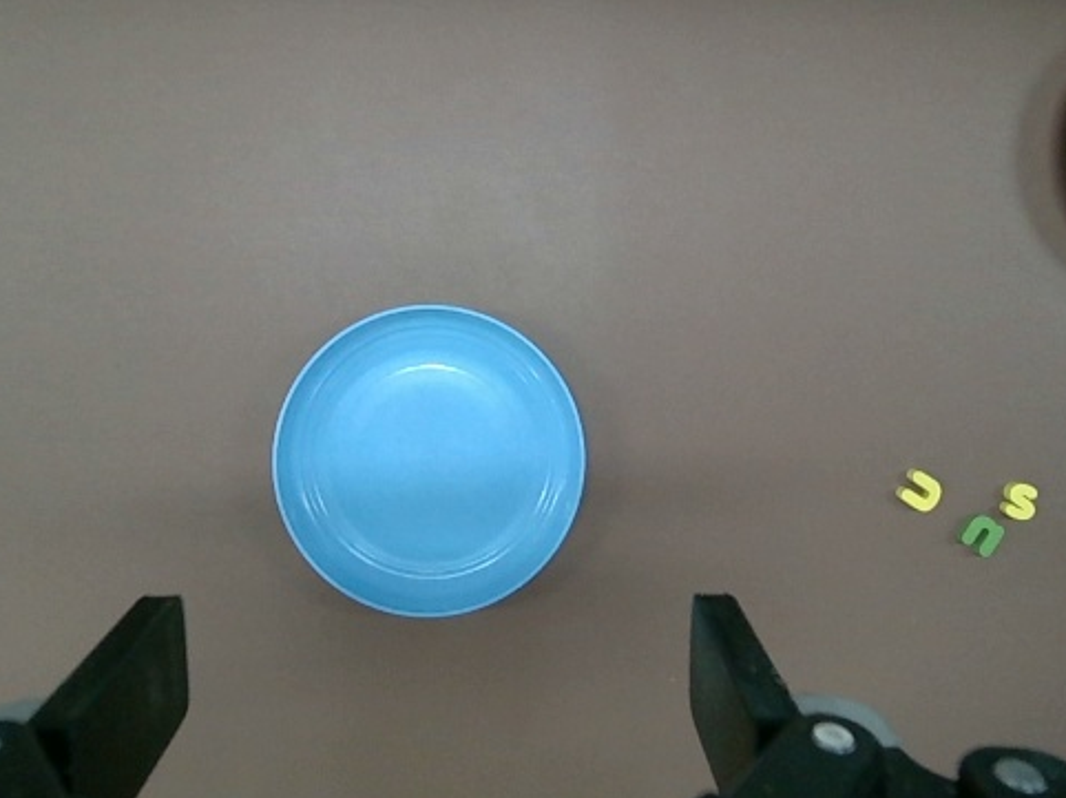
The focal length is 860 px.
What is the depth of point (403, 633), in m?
0.562
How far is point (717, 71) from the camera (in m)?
0.581
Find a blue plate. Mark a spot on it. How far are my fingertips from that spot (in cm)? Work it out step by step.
Where the fingertips would meet: pixel (441, 612), depth: about 16.4 cm
Blue plate: pixel (427, 445), depth: about 55.8 cm
Ahead = object depth - fingertip depth = 55.8 - 16.4 = 39.4 cm
Right of the fingertips: about -3.4 cm
Down from the fingertips: about 4.0 cm
Distance = sqrt(ahead^2 + right^2 + down^2) = sqrt(39.4^2 + (-3.4)^2 + 4.0^2) = 39.7 cm
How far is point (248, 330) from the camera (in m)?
0.564
